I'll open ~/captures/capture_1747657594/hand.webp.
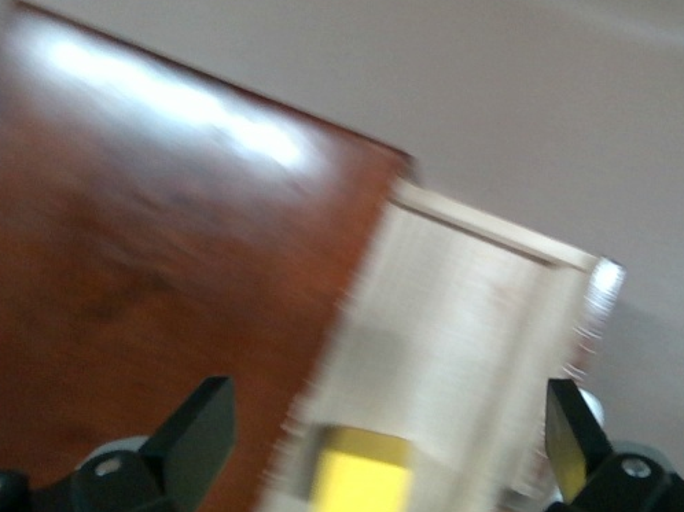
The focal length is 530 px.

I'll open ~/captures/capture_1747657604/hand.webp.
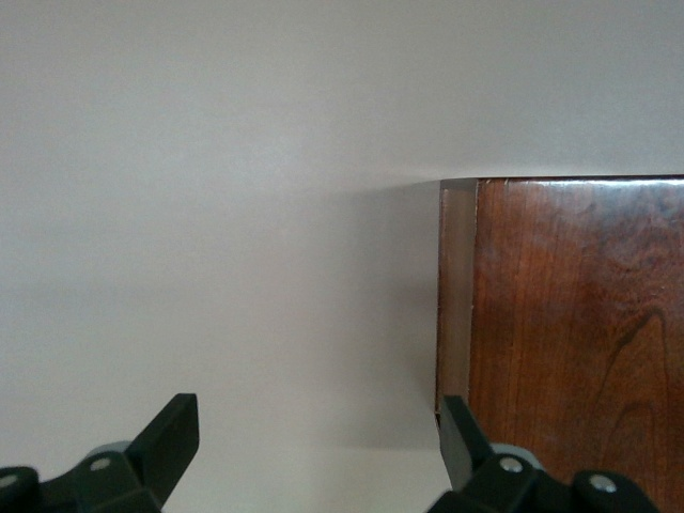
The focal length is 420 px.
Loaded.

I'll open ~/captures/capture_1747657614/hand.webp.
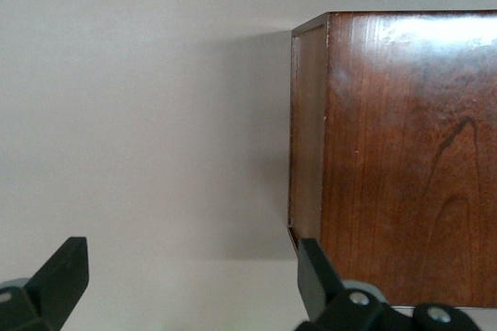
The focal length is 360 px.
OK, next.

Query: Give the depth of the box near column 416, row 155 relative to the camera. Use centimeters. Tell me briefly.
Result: Maybe 39.8 cm.
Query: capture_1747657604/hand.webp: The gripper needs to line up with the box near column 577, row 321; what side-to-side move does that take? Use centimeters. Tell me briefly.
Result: 21.6 cm to the right to line up with the box near column 577, row 321.
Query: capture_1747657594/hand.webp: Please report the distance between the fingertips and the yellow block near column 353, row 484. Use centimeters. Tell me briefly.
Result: The yellow block near column 353, row 484 is 19.5 cm away.
